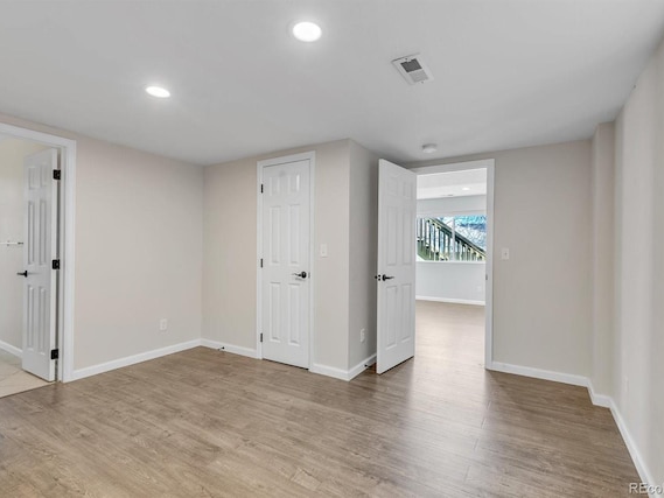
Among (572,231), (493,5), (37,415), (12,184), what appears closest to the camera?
(493,5)

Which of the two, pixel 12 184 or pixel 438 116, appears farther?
pixel 12 184

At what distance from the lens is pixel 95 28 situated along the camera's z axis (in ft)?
5.31

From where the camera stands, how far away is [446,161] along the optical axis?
388 cm

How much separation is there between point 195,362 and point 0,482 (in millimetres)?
1956

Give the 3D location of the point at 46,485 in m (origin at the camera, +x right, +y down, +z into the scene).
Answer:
(-1.47, 1.22, 1.76)

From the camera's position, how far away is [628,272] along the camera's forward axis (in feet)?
7.26

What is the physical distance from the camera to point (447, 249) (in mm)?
8325

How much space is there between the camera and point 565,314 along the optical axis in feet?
10.7

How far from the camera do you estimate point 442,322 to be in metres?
5.91

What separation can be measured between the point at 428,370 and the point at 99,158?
392cm

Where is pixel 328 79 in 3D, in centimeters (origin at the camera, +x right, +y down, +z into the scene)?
(-2, -104, 210)

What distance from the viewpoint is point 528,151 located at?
3.41m

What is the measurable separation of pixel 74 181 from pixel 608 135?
463cm

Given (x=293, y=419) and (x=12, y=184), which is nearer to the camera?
(x=293, y=419)

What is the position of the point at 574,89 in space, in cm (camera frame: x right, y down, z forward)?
(155, -102, 219)

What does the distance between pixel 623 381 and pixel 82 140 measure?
4.81m

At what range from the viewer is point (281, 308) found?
3708 mm

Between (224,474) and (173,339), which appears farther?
(173,339)

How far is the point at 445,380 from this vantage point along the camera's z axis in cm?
325

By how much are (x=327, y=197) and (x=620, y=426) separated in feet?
9.35

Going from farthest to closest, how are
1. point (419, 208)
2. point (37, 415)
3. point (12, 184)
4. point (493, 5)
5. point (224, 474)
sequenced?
point (419, 208) > point (12, 184) > point (37, 415) > point (224, 474) > point (493, 5)

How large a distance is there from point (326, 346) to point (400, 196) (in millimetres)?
1773
